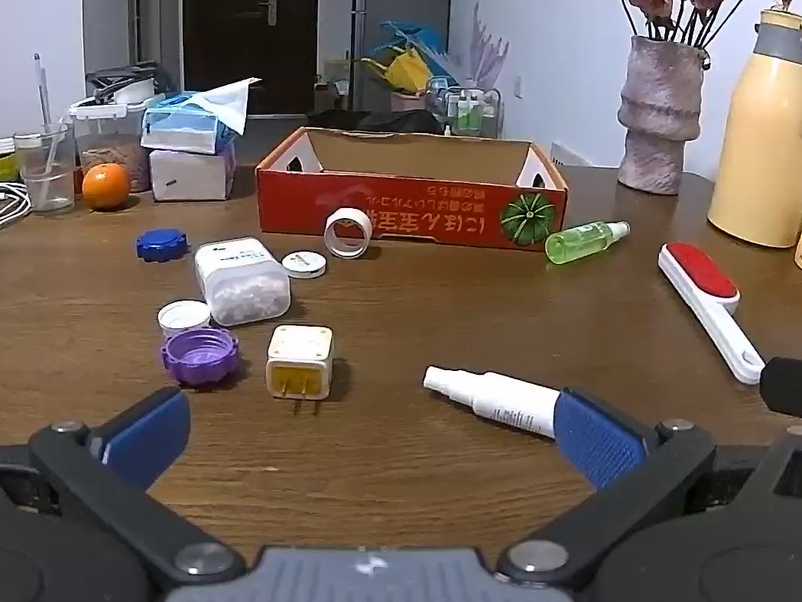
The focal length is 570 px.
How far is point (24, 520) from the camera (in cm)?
5.7
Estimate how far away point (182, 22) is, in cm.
440.4
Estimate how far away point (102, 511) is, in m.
0.07
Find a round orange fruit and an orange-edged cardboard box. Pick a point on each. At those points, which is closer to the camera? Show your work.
Round orange fruit: at (106, 184), depth: about 64.8 cm
Orange-edged cardboard box: at (429, 187), depth: about 56.8 cm
Comparison: 56.8 < 64.8
Closer: orange-edged cardboard box
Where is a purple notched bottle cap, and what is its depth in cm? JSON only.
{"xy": [199, 356], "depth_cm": 37.7}
